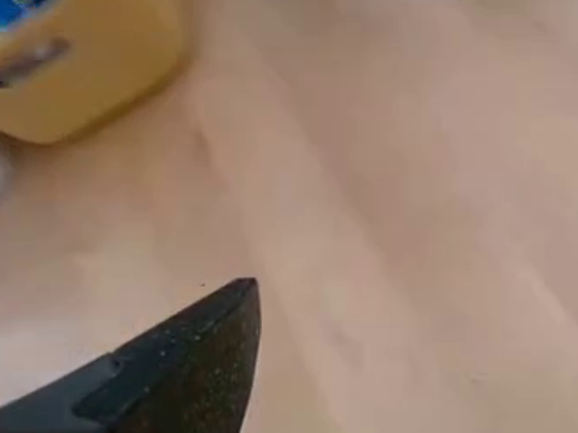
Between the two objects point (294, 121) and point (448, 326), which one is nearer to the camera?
point (448, 326)

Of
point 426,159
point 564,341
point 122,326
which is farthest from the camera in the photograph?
point 122,326

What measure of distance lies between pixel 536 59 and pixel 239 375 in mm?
203

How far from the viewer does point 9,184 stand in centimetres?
37.7

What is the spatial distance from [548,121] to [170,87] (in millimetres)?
216

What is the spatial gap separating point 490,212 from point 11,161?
0.964ft

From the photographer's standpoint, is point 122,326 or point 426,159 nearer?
point 426,159

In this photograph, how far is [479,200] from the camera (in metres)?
0.221

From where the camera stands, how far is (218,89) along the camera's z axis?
0.326m

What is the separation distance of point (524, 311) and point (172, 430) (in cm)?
15.6

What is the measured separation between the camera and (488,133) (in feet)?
0.760

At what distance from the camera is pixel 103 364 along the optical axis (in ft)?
0.247

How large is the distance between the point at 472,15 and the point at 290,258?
0.142 metres

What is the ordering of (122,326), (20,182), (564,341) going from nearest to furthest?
1. (564,341)
2. (122,326)
3. (20,182)

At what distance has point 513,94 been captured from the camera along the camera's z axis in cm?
23.3

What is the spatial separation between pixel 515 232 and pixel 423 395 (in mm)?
69

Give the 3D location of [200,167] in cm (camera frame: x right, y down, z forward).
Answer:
(-4.4, -2.6, 30.7)

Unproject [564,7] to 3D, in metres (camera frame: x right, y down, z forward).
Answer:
(0.122, -0.092, 0.237)

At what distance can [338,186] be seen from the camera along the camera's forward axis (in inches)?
10.19

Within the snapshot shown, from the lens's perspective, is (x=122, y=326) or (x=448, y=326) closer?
(x=448, y=326)

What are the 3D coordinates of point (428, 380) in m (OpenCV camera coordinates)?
(0.051, 0.059, 0.203)

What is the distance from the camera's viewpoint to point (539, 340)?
0.189 metres

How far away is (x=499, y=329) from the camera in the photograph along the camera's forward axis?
0.197m
